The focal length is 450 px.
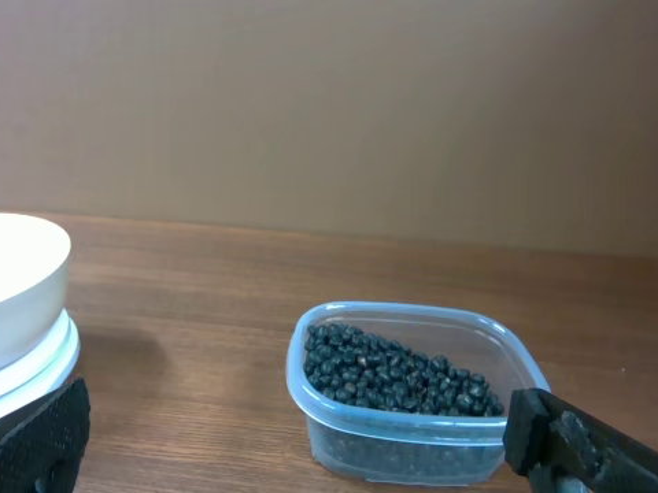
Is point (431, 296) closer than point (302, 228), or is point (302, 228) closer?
point (431, 296)

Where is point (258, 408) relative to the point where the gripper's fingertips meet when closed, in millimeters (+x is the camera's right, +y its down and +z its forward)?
(-48, 88, 237)

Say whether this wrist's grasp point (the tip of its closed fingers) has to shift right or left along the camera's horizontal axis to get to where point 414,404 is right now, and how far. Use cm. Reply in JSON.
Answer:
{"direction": "right", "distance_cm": 5.8}

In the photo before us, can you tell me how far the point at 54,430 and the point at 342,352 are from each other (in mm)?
226

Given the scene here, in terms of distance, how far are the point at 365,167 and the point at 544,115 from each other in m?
0.232

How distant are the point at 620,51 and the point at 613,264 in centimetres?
27.2

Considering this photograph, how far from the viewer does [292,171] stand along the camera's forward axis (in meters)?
0.599

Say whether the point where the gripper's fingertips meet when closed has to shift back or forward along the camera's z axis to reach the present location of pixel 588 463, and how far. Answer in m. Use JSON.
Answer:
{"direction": "back", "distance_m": 0.020}

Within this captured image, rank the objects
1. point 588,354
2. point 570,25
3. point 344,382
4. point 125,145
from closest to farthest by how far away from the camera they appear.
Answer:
point 344,382 → point 588,354 → point 570,25 → point 125,145

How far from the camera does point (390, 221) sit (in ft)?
2.070

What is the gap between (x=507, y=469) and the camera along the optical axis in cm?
30.3

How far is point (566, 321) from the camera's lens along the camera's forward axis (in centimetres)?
48.5

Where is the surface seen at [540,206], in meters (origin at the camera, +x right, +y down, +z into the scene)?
(0.290, -0.055, 0.623)

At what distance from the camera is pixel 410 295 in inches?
19.77

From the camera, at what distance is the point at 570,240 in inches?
25.39

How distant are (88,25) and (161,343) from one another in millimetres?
406

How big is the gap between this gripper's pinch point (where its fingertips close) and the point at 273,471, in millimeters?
224

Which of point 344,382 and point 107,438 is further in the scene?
point 107,438

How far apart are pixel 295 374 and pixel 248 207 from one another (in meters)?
0.392

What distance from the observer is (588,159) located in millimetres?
595

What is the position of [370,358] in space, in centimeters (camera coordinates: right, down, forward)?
(2.8, 7.5, 29.9)

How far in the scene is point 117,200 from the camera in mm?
615

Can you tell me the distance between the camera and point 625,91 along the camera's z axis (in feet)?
1.832

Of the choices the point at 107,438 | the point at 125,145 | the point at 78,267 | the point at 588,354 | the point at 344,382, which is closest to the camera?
the point at 344,382

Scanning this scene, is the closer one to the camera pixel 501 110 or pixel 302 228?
pixel 501 110

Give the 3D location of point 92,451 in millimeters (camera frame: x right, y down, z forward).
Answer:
(-157, 136, 285)

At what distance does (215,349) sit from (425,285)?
25.6 cm
